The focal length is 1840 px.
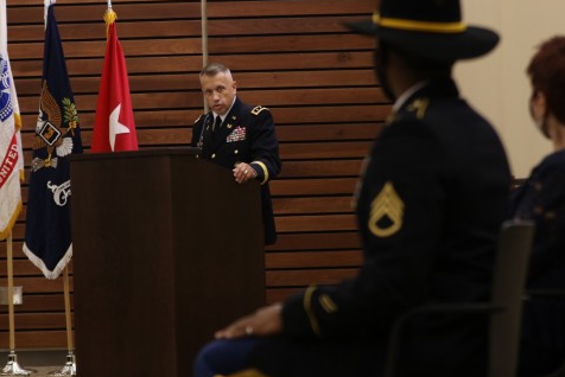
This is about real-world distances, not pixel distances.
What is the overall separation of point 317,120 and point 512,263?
8.58 m

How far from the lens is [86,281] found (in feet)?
26.9

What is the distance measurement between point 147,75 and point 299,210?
1281 millimetres

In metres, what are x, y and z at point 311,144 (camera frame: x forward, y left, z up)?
(11.68, -0.18, 0.28)

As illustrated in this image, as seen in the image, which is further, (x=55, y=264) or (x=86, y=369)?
(x=55, y=264)

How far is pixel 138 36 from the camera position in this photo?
11576mm

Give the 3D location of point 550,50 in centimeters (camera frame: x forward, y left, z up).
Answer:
(409, -59, 31)

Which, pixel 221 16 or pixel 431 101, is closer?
pixel 431 101

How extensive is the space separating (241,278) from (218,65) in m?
1.58

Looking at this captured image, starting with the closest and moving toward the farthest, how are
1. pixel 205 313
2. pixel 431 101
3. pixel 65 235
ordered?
pixel 431 101
pixel 205 313
pixel 65 235

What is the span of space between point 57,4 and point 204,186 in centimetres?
380

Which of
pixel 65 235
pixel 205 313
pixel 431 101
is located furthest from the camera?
pixel 65 235

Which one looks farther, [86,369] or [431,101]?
[86,369]

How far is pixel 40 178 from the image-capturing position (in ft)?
33.2

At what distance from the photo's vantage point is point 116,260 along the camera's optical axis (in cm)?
812

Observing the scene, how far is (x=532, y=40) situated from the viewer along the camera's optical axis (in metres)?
8.85

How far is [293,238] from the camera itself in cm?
1166

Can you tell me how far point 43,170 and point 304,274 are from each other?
2191 mm

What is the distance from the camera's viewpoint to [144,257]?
806cm

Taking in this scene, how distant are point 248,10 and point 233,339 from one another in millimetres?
8445

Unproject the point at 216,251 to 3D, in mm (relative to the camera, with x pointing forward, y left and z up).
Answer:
(8140, 291, -280)

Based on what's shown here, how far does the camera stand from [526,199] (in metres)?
3.94

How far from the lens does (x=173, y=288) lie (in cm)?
798
